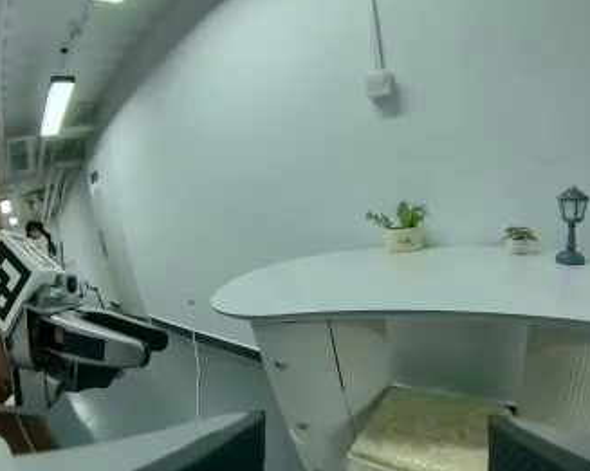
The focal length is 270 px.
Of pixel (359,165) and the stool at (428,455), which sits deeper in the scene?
pixel (359,165)
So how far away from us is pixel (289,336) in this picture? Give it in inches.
roughly 25.7 in
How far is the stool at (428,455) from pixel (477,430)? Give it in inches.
roughly 5.6 in
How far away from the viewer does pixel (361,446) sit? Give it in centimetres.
roughly 52.5 cm
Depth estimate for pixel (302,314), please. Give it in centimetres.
roughly 56.3 cm
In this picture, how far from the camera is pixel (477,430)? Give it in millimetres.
roughly 440 mm
